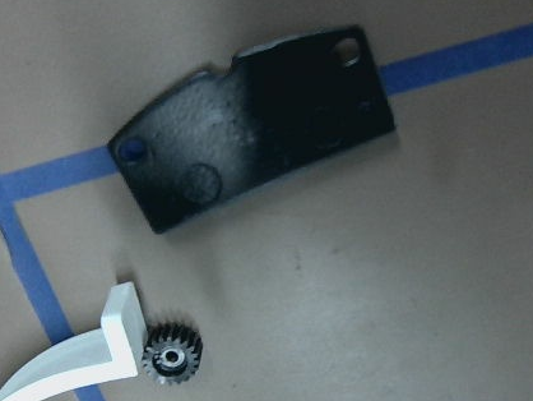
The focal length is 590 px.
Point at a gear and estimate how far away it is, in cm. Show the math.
Position in the image: (172, 351)
Edge pixels: (172, 323), (172, 382)
Size in pixels = 382 - 323 = 59 px
Physical size ≈ 2.2 cm
Depth = focal length × physical size / size in pixels = 590 × 2.2 / 59 = 22.0 cm
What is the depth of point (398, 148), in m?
0.205
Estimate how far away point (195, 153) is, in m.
0.193
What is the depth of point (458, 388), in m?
0.245
